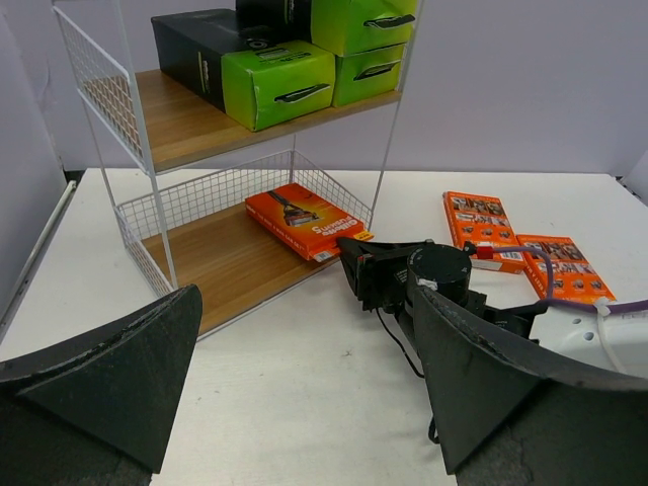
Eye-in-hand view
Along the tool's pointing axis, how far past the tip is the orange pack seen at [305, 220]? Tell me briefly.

12.4 in more.

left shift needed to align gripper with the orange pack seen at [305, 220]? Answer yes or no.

yes

